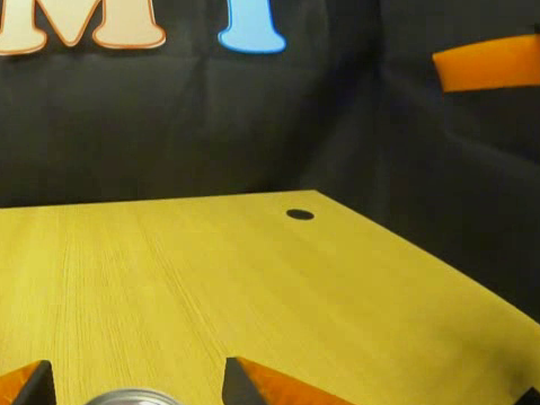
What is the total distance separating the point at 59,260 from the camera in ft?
1.33

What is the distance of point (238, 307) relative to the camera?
385mm

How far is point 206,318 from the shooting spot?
355 mm

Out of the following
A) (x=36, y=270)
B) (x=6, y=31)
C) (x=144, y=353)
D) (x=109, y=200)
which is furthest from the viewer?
(x=109, y=200)

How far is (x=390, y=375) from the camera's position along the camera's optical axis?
11.92 inches

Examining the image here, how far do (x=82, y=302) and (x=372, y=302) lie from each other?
1.139 ft

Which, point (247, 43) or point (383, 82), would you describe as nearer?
point (247, 43)

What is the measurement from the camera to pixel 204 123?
714 millimetres

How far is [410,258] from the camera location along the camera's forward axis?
0.57 meters

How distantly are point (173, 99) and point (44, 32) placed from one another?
300 mm

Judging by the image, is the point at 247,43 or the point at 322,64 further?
the point at 322,64

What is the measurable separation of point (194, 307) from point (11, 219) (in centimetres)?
39.8

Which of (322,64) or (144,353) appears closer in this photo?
(144,353)

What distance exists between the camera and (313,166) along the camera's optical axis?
0.88m

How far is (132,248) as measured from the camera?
1.579 feet

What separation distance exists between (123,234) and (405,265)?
456 millimetres

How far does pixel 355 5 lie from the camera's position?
799 mm

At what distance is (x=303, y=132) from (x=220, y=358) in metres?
0.65

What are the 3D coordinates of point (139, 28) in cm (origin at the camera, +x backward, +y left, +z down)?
(-59.2, 22.5, -39.2)

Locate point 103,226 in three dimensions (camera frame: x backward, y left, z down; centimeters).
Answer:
(-53.7, 27.1, 4.5)

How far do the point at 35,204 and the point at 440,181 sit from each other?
892 millimetres

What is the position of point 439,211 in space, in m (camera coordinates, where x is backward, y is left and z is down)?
(-0.784, -0.412, 0.021)

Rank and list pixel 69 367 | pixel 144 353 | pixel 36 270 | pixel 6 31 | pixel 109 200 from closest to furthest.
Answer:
pixel 69 367
pixel 144 353
pixel 36 270
pixel 6 31
pixel 109 200
